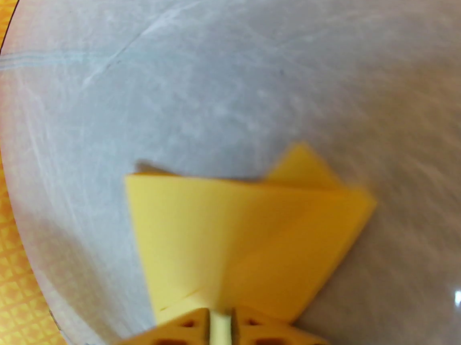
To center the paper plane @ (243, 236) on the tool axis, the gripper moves 0.6 cm right and 3.3 cm up.
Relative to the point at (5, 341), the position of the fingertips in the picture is higher.
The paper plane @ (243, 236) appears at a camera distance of 7.9 cm.
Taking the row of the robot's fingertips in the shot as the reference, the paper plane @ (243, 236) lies above it.
